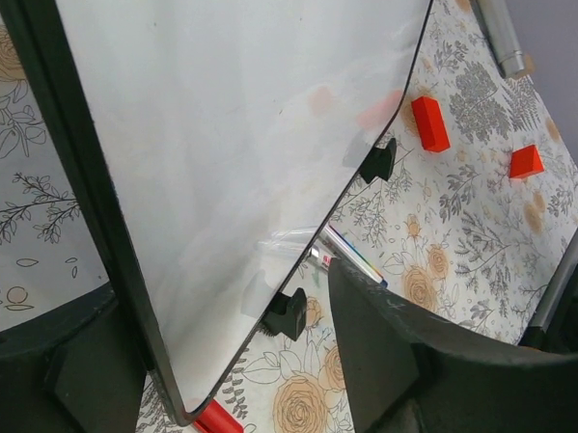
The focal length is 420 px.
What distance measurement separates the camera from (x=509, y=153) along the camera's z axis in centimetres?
52.4

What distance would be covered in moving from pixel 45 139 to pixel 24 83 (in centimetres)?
3.0

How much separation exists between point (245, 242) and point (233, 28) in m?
0.08

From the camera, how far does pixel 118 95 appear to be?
0.07 m

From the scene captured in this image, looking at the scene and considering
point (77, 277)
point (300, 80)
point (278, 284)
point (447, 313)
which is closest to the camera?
point (300, 80)

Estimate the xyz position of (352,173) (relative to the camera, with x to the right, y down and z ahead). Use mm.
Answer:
(42, -29, 283)

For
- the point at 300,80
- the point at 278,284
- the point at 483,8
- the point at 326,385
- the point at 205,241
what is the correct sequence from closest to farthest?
the point at 205,241 < the point at 300,80 < the point at 278,284 < the point at 326,385 < the point at 483,8

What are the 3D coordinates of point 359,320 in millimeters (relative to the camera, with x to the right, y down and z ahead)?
(18, 27, 110)

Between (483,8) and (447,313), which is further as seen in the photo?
(483,8)

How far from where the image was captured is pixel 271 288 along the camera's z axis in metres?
0.21

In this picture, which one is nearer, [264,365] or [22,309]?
[22,309]

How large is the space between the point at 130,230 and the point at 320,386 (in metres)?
0.20

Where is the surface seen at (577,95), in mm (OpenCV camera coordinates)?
(434, -182, 665)

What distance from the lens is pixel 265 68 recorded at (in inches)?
4.62

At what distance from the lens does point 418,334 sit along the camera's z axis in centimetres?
8.2

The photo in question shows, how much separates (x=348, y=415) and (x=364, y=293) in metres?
0.18

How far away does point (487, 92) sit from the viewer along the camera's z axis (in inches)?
21.18

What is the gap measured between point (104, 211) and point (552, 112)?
77.7 cm

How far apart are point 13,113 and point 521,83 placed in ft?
2.16

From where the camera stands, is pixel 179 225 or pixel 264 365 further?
pixel 264 365

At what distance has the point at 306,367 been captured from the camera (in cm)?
24.5

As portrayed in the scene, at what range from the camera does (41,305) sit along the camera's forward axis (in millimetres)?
166

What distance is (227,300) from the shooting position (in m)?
0.16
